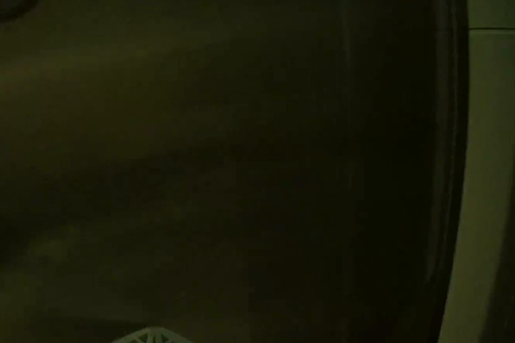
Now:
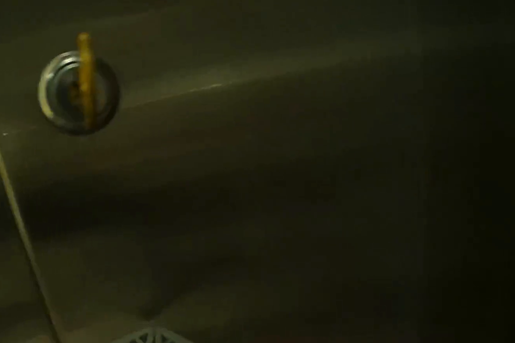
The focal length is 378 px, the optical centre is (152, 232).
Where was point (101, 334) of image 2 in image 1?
[0, 205]
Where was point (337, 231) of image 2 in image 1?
[158, 144]
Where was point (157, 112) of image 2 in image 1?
[28, 63]
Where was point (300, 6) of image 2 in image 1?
out of view
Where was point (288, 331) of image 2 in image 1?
[130, 212]
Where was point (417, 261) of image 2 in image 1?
[229, 170]
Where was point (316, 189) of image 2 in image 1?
[140, 114]
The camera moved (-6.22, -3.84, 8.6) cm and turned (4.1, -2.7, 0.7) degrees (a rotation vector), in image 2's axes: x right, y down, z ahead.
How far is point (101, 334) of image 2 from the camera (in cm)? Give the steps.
Match in image 1: (0, 205)
Lens distortion: small
Without the rotation = (0, 205) rotated by (-4.1, 2.7, -0.7) degrees = (21, 234)
Parallax in y = 234 - 334 = -100 px
Pixels from centre = 234 - 232 = 2 px
Depth = (focal length × move down - pixels from centre × move ahead) / parallax = (378 × (-3.84) - 2 × 8.6) / (-100) = (-1451.52 - 17.2) / (-100) = -1468.72 / (-100) = 14.7 cm
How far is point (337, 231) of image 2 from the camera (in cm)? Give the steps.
Match in image 1: (158, 144)
Lens distortion: small
Without the rotation = (158, 144) rotated by (-4.1, 2.7, -0.7) degrees = (175, 172)
Parallax in x = 175 - 337 = -162 px
Pixels from centre = 175 - 152 = 23 px
Depth = (focal length × move right - pixels from centre × move ahead) / parallax = (378 × (-6.22) - 23 × 8.6) / (-162) = (-2351.16 - 197.8) / (-162) = -2548.96 / (-162) = 15.7 cm
